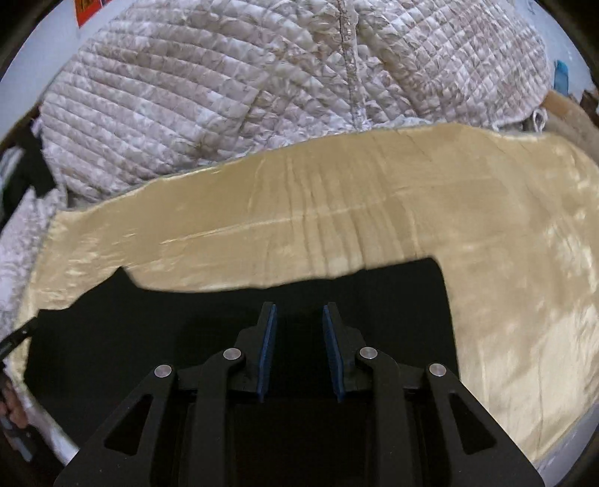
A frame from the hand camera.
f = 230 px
How far away does the spot at (397,177) sit from the point where this was shot?
A: 68 centimeters
B: 24 centimeters
C: 40 centimeters
D: 14 centimeters
B
How far away does the spot at (256,244) sit from the point where this was shot?
A: 22 centimeters
B: 47 centimeters
A
How far away does the spot at (272,194) sit from the point where this was shot?
A: 27 centimeters
B: 45 centimeters
A
How far away does the spot at (161,162) sit from the point where this was shot?
A: 27 centimeters
B: 39 centimeters
B
